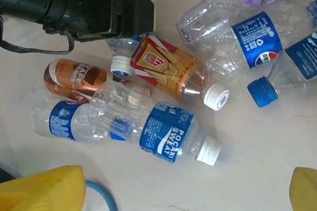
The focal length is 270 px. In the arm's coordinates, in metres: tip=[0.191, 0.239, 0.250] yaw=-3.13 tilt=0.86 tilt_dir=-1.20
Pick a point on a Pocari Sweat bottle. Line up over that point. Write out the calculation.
Pocari Sweat bottle: pixel (165, 132)
Spot straight below the gripper: (266, 176)
Offset right in the image: about -0.096 m
Offset up in the image: about 0.045 m
Image right, in the arm's axes = (cos(yaw), sin(yaw)) = (cos(-3.13), sin(-3.13)) = (-1.000, -0.012)
Image up, in the arm's axes = (-sin(yaw), cos(yaw)) = (0.012, -1.000)
Move = offset right * image right + offset up * image up = -0.096 * (-1.000, -0.012) + 0.045 * (0.012, -1.000) = (0.097, -0.044) m
New position = tip + move = (0.191, 0.239) + (0.097, -0.044) = (0.288, 0.195) m
Length of the move = sqrt(0.097^2 + (-0.044)^2) = 0.107 m
Lined up already (within 0.02 m)? 0.107 >= 0.02, so no
